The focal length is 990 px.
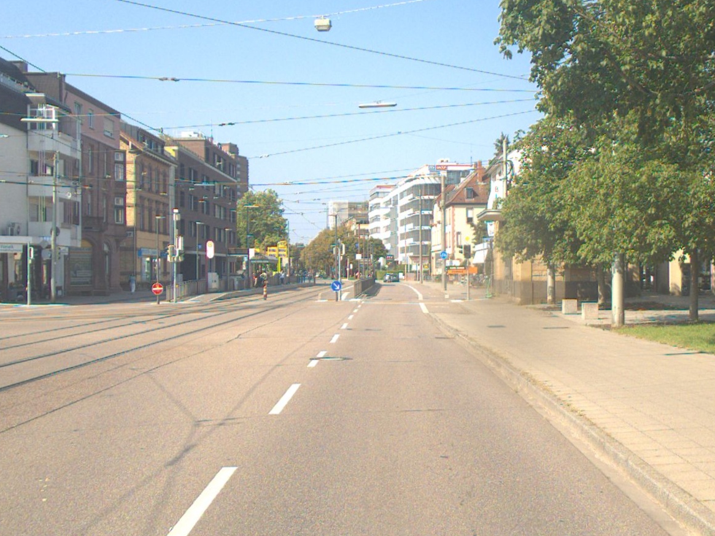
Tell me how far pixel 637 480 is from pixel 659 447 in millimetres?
656

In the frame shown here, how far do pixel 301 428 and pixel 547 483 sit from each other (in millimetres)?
3209

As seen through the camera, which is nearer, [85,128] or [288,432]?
[288,432]

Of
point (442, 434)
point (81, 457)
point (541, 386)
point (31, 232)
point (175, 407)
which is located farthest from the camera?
point (31, 232)

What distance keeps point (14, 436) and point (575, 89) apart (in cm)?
1019

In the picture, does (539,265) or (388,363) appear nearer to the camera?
(388,363)

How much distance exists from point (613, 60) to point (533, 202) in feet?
77.3

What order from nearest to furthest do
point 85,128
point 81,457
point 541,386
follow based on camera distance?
point 81,457, point 541,386, point 85,128

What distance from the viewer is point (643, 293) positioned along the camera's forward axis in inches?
1790

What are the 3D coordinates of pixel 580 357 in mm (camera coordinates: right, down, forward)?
(3731, 1422, 16433)

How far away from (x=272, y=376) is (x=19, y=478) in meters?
7.21

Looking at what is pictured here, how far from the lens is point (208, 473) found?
7679 millimetres

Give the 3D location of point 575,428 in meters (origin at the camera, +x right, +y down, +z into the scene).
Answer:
(2.16, 1.53, 9.77)

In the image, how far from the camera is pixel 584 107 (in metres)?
17.3

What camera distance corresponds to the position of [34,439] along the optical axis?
9753 mm

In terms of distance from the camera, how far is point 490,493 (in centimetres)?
686

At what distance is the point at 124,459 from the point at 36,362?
11.2 metres

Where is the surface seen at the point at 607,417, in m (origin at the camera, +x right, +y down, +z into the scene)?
(2.46, 1.41, 9.68)

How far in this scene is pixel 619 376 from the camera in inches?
516

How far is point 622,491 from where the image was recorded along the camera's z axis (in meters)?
7.08

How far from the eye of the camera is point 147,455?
852 centimetres

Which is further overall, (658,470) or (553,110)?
(553,110)

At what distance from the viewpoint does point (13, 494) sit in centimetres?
718
